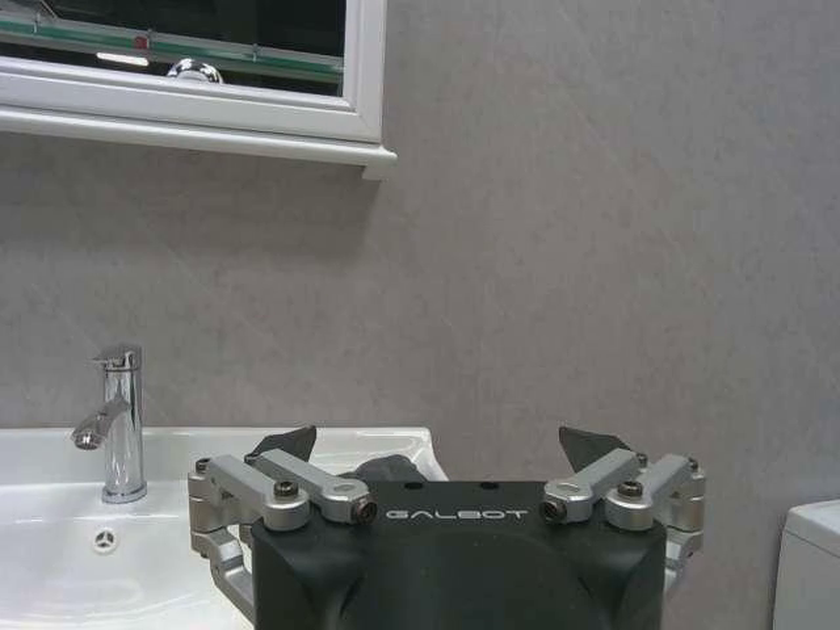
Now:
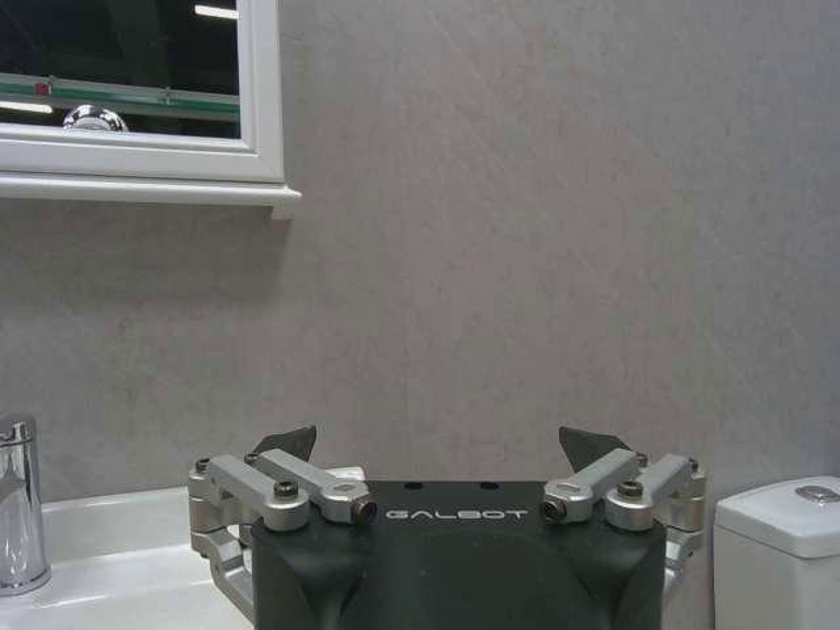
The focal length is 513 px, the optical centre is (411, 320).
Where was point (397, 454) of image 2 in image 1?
[463, 420]
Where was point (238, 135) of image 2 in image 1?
[339, 93]
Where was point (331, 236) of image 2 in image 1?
[418, 200]
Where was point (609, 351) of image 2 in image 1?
[691, 339]
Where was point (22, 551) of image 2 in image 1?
[125, 467]
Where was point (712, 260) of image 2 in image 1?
[817, 254]
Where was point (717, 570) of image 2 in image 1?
[782, 577]
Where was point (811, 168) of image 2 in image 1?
out of view
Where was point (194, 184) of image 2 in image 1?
[296, 139]
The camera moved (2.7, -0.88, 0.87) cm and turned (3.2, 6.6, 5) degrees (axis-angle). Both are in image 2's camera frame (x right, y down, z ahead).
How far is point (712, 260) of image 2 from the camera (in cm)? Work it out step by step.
Same point in image 1: (817, 254)
Lens distortion: small
Corrected for the turn = (817, 254) rotated by (-3.2, -6.6, -5) degrees = (721, 257)
Shift in x = 721 − 712 = 9 px, too small to triangulate
Depth ≈ 95.1 cm
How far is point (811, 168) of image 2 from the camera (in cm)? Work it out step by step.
Same point in image 1: out of view, so can't triangulate
Depth ≈ 103.0 cm
